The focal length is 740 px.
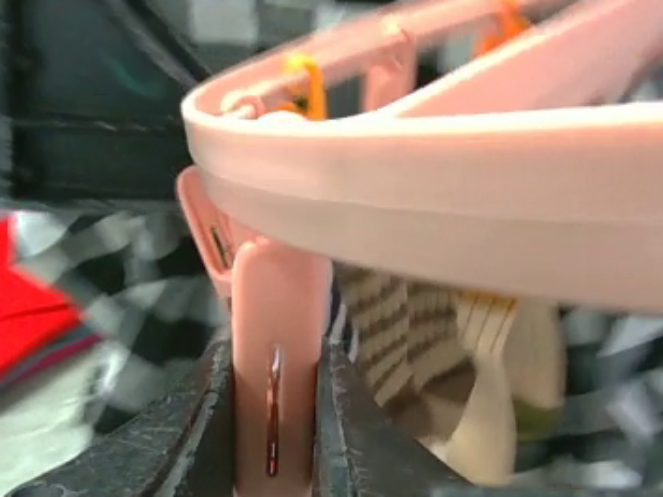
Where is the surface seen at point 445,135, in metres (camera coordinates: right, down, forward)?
(0.015, -0.015, 0.097)

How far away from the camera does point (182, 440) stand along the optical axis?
0.304ft

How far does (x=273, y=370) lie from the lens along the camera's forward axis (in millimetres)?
127

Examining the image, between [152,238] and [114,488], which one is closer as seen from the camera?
[114,488]

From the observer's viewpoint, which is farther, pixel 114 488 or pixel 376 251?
pixel 376 251

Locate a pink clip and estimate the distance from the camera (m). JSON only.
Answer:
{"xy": [275, 389], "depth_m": 0.128}

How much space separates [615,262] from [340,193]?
3.8 cm

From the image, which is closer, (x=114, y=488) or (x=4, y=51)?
(x=114, y=488)

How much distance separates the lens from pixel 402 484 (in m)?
0.079

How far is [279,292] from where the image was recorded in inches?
4.79

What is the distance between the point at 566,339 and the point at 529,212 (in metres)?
0.519

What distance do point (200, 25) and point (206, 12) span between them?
0.40 inches

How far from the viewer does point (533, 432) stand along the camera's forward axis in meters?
0.538

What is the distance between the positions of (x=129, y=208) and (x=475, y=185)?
144 millimetres

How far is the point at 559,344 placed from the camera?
529 mm

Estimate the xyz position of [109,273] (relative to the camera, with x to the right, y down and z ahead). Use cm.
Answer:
(-17.3, 2.0, 56.3)

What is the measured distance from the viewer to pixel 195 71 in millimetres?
207

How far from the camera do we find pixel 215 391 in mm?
113
